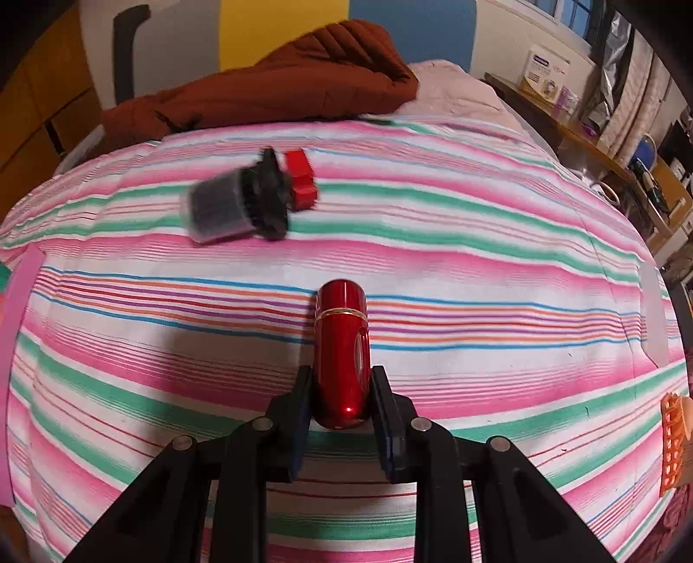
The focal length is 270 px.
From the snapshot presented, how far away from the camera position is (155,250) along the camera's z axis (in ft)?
0.526

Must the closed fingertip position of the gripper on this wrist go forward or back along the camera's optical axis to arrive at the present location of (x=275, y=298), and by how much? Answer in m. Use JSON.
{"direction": "forward", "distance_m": 0.021}

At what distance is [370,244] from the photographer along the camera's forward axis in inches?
6.82

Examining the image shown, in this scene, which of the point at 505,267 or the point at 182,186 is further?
the point at 182,186

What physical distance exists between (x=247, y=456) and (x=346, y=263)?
127mm

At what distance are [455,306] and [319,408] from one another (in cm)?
10.5

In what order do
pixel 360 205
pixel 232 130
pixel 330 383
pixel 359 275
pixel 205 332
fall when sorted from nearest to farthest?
1. pixel 330 383
2. pixel 205 332
3. pixel 359 275
4. pixel 360 205
5. pixel 232 130

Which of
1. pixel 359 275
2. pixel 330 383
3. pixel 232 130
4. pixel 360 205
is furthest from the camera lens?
pixel 232 130

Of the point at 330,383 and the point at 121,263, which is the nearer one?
the point at 330,383

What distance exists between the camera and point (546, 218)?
0.206 metres

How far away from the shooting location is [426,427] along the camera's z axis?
0.245ft

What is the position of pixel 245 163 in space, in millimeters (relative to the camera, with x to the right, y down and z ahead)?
(-87, -128, 209)

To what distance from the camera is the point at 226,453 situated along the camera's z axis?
61mm

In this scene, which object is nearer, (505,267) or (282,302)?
(282,302)

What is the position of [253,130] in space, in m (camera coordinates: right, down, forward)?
(-0.098, -0.193, 0.242)

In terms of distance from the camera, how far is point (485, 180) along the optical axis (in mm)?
220

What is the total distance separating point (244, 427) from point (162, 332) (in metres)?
0.099

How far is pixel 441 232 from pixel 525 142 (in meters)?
0.314

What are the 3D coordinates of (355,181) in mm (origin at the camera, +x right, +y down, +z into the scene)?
(12, -100, 203)

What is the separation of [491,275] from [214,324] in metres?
0.185

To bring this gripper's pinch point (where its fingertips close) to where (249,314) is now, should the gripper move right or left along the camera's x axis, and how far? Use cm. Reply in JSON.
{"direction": "left", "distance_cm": 5.3}

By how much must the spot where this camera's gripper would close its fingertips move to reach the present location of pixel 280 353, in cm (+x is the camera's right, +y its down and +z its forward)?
(-3.3, -1.0, 0.6)

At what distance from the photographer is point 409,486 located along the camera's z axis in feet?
0.339

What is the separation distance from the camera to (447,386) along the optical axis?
0.429ft

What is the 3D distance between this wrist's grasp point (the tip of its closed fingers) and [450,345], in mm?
64

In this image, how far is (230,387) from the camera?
0.123 metres

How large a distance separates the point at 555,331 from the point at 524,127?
20.41 inches
